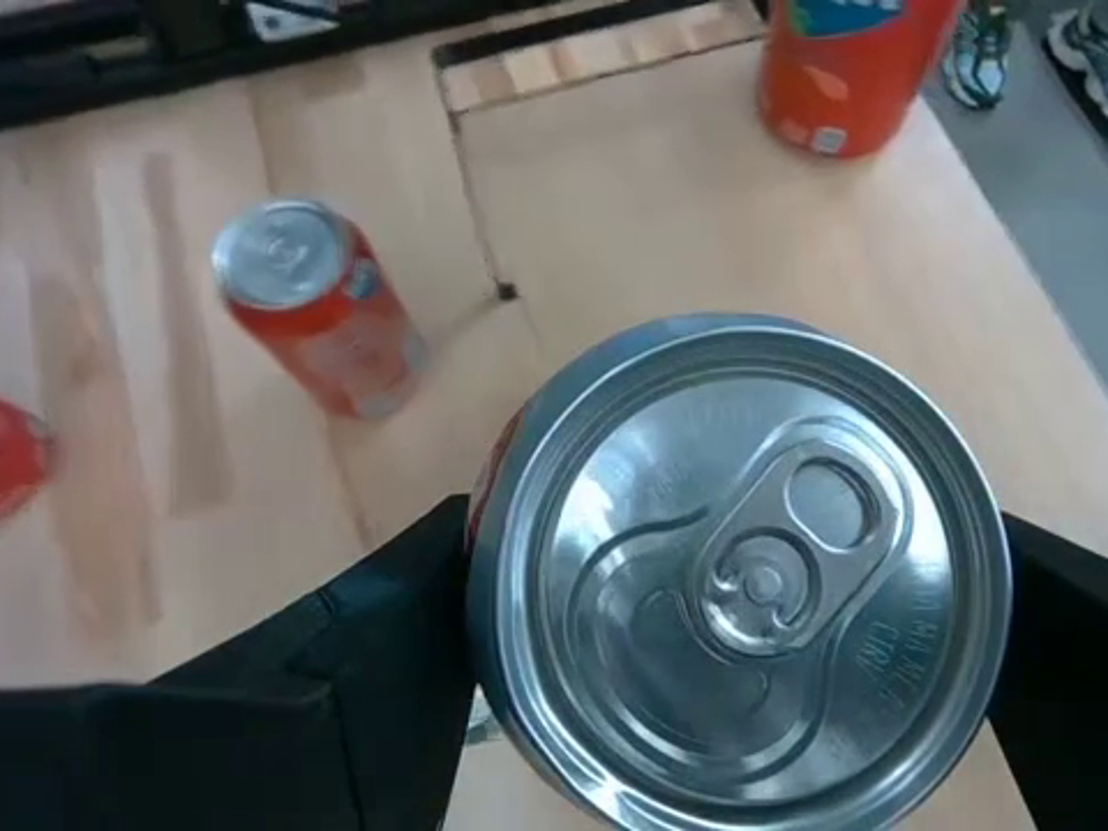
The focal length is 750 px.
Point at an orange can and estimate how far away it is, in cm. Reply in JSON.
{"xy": [852, 49], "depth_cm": 25.3}
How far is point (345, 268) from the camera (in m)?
0.311
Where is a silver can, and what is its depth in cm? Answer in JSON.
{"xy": [742, 596], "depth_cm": 7.6}
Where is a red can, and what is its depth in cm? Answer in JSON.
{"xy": [305, 287], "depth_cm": 30.6}
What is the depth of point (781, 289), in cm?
29.2
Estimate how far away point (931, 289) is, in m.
0.297
